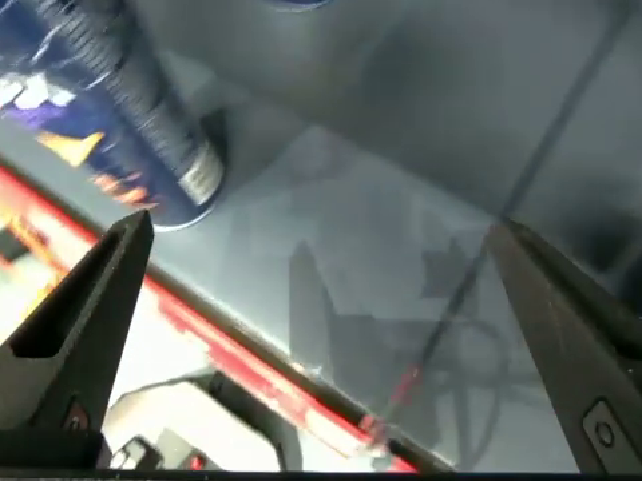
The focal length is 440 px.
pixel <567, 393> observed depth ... 9 centimeters
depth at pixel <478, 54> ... 30 centimeters
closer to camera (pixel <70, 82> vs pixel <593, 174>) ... pixel <70, 82>
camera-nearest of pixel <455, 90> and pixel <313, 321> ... pixel <313, 321>
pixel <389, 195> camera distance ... 27 centimeters
